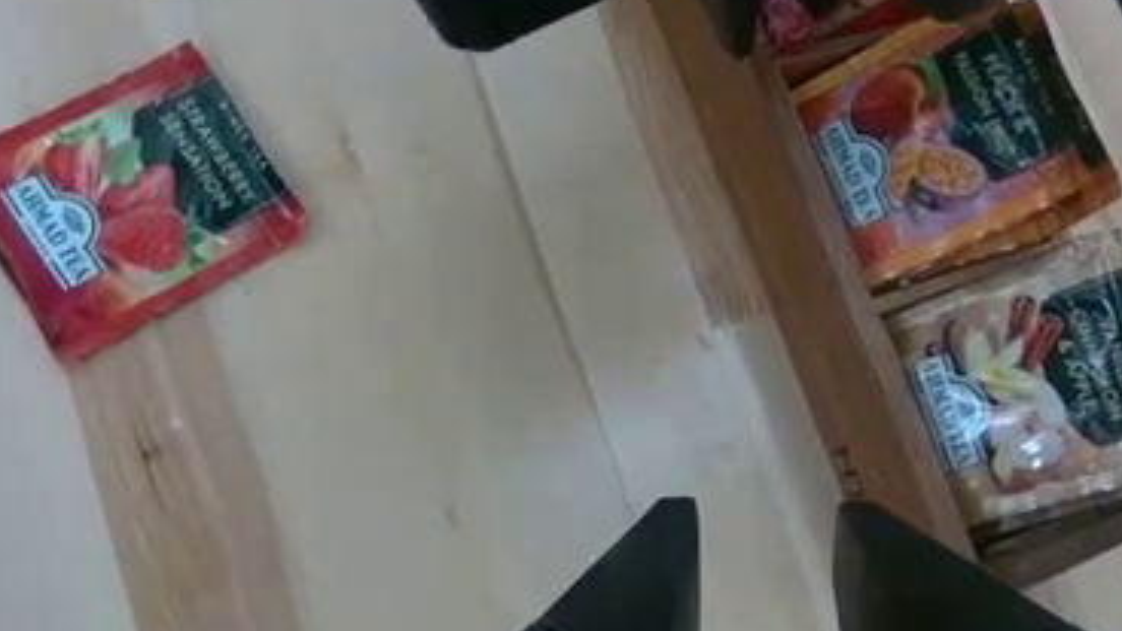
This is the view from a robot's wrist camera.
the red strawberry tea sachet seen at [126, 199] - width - 2.9 inches.
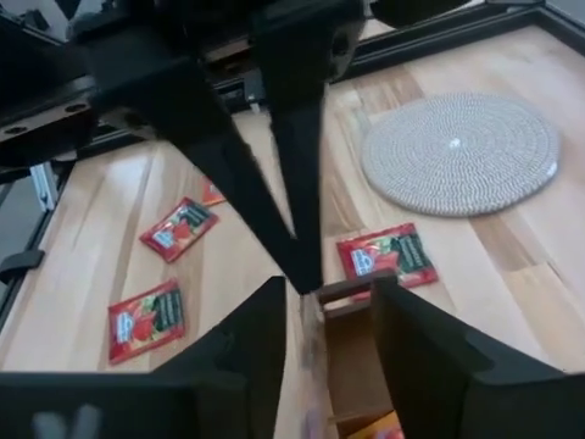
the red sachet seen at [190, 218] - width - 2.8 inches.
